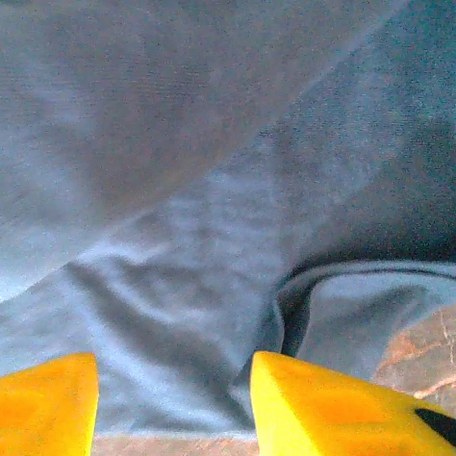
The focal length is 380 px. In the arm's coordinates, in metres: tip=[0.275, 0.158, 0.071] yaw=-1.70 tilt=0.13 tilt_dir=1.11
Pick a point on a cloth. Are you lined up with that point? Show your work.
Cloth: at (29, 125)
Going straight down, the gripper lands at: (191, 265)
Gap right in the picture ≈ -0.054 m
Gap up in the picture ≈ 0.050 m
Picture right, in the arm's axes = (cos(yaw), sin(yaw)) = (cos(-1.70), sin(-1.70)) = (-0.129, -0.992)
Picture up, in the arm's axes = (-sin(yaw), cos(yaw)) = (0.992, -0.129)
Move = gap right · picture right + gap up · picture up = -0.054 · (-0.129, -0.992) + 0.050 · (0.992, -0.129) = (0.057, 0.047) m
Goal = tip + move = (0.275, 0.158) + (0.057, 0.047) = (0.332, 0.205) m
Distance to move = √(0.057² + 0.047²) = 0.074 m
Lined up (within 0.02 m)? 0.074 ≥ 0.02, so no
